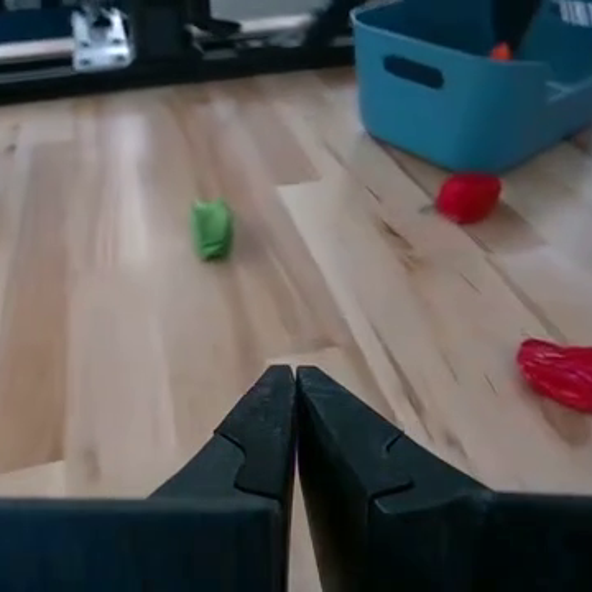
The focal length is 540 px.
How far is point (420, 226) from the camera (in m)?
0.31
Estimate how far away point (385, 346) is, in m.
0.24
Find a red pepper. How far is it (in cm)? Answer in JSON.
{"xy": [573, 375], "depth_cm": 20.9}
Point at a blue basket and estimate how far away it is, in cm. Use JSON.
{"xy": [474, 112], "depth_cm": 29.9}
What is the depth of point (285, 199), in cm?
33.9
